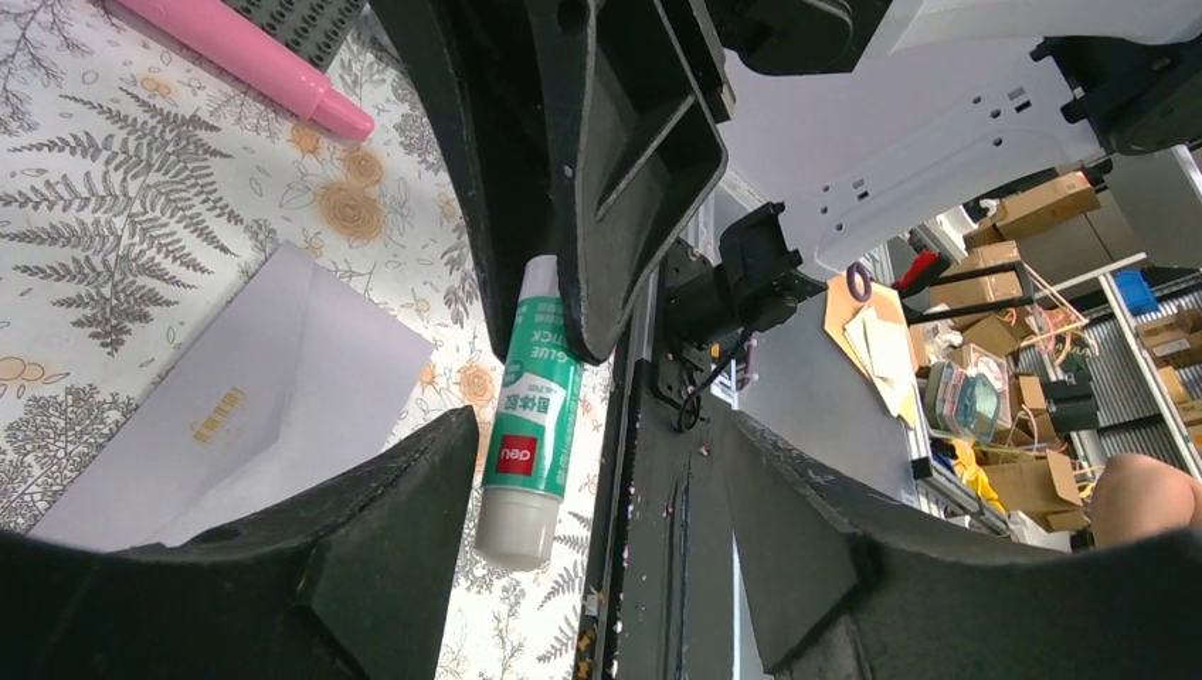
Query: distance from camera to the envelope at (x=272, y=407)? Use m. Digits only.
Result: 0.321
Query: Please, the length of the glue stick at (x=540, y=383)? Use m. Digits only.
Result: 0.071
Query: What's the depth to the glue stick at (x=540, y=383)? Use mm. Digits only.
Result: 141
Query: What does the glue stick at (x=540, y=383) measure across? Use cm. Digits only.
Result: 1.8
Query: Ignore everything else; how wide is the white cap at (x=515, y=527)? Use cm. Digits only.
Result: 1.7
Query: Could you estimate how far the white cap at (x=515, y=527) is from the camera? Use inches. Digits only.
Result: 5.1
